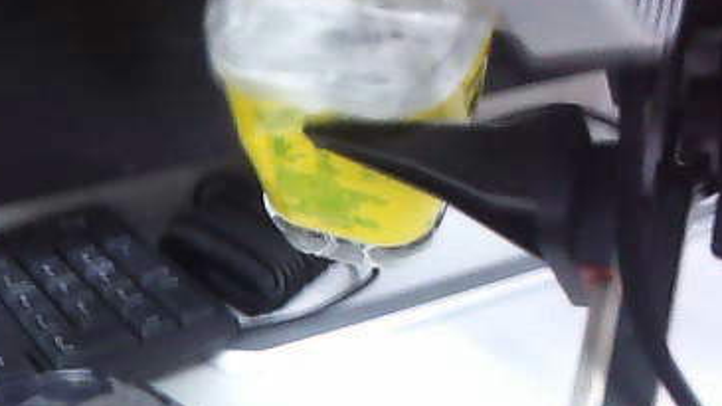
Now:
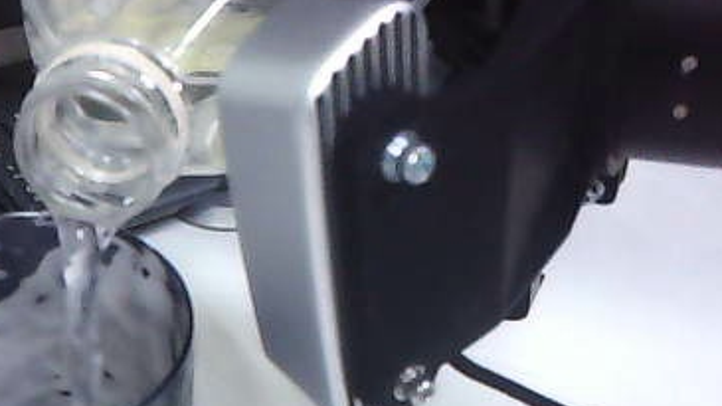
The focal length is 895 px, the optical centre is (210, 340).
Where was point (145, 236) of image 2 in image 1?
[161, 374]
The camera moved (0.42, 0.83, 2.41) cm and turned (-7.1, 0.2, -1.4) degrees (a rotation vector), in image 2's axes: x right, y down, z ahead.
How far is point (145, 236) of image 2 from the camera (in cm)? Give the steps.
In image 1: (161, 374)
Lens distortion: small
With the camera's turn undone = (161, 374) rotated by (7.1, -0.2, 1.4) degrees = (158, 262)
Disparity in y = 262 - 236 = 26 px
Pixels from centre = 262 - 340 = -78 px
Depth = (focal length * move down - pixels from centre * move ahead) / disparity = (895 * 0.83 - (-78) * 2.41) / 26 = (742.85 - (-187.98)) / 26 = 930.83 / 26 = 35.8 cm
